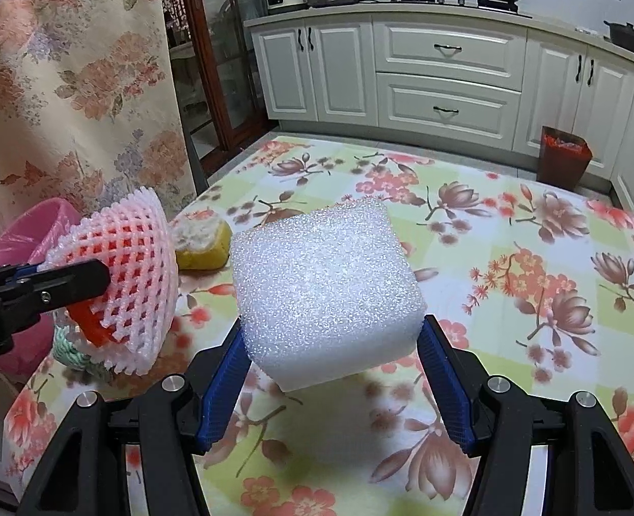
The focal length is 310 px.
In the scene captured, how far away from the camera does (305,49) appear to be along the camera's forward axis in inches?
56.95

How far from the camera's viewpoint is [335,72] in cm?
147.9

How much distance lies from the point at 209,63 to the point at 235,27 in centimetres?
40.7

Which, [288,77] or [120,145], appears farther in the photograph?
[288,77]

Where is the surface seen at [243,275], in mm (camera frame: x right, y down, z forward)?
(-30, 7, 124)

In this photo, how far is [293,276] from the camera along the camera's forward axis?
0.119 meters

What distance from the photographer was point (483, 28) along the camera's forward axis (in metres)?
0.956

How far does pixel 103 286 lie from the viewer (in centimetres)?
13.3

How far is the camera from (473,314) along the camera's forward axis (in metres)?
0.217

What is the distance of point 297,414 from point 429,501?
102mm

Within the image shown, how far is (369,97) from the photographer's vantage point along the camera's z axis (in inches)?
59.05

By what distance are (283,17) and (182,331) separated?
1.762m

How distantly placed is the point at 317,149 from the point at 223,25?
72.34 inches

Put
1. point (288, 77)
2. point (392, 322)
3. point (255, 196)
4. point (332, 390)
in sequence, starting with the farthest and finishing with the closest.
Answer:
point (288, 77), point (255, 196), point (332, 390), point (392, 322)

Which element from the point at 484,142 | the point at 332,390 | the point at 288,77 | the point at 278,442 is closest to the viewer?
the point at 278,442

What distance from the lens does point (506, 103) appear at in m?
1.142

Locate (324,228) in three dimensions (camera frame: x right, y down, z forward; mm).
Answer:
(3, -12, 130)

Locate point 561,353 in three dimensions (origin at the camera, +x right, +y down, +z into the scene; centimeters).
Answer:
(18.2, 7.5, 17.5)

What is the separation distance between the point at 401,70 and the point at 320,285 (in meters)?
1.562

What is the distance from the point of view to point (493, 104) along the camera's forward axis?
1183mm

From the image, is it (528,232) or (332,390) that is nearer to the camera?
(332,390)

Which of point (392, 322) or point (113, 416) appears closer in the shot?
point (113, 416)

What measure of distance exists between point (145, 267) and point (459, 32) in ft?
4.968
